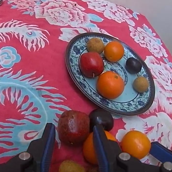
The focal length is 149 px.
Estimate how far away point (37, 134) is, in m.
0.14
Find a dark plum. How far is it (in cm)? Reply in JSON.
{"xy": [101, 119], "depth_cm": 14.7}
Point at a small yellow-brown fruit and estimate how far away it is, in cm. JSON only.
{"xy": [72, 171], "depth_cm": 11.3}
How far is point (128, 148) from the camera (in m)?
0.14
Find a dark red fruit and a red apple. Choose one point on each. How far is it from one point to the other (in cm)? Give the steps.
Dark red fruit: at (73, 127), depth ~ 12.8 cm
Red apple: at (91, 64), depth ~ 17.3 cm
Gap in the image plane ~ 6.6 cm
Depth gap = 17.3 - 12.8 = 4.5 cm
Distance = sqrt(gap in the image plane**2 + depth gap**2) = sqrt(6.6**2 + 4.5**2) = 8.0 cm
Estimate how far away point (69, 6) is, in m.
0.29
